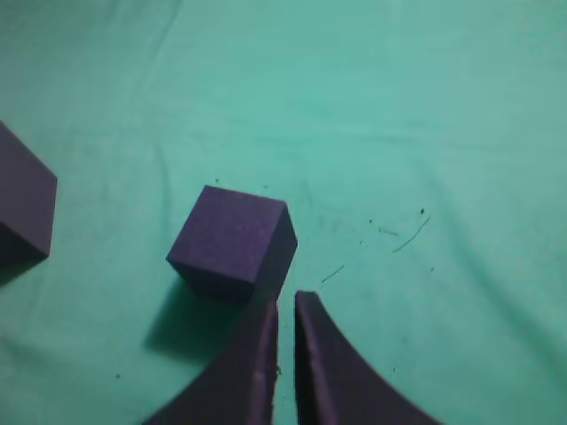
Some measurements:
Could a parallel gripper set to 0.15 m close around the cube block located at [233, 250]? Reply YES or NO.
YES
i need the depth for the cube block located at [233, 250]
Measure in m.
0.242 m
